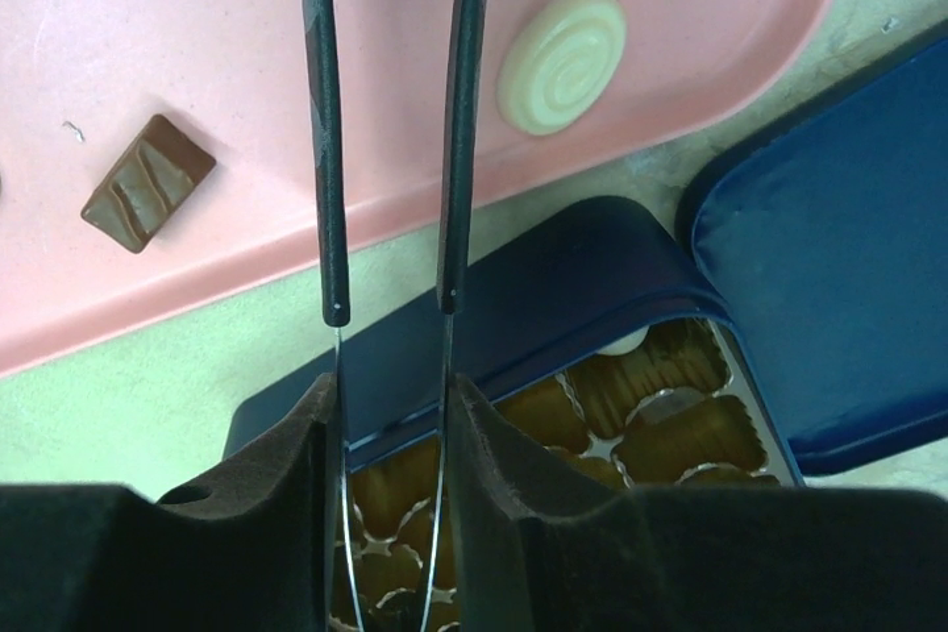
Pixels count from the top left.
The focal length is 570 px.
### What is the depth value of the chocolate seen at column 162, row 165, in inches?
6.0 inches.

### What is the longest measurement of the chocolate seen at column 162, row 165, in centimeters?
3.6 centimeters.

